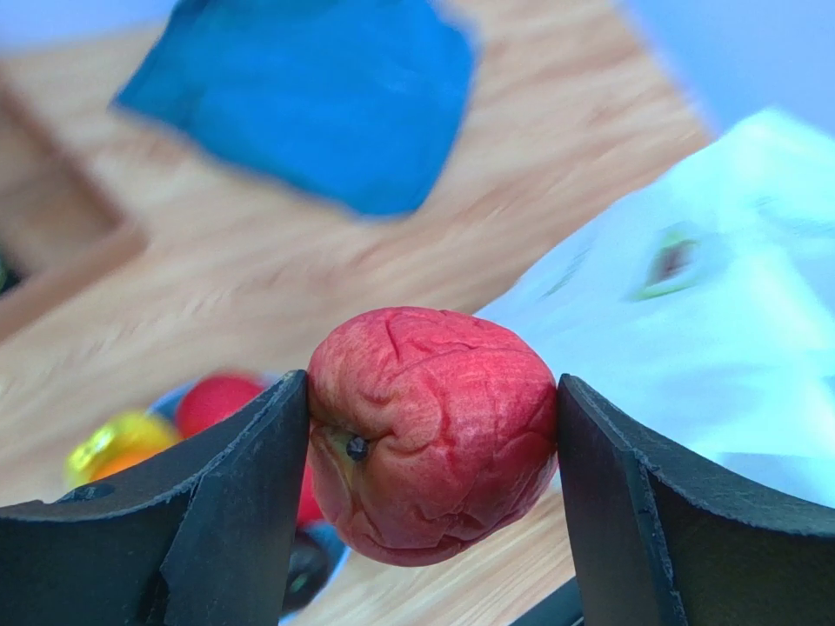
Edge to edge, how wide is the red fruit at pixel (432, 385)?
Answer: 5.7 centimeters
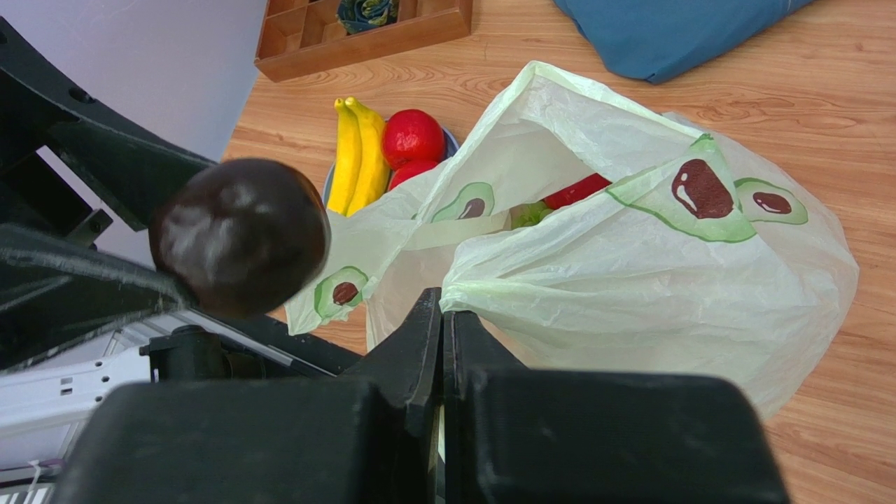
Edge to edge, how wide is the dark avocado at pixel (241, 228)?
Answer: 5.7 centimeters
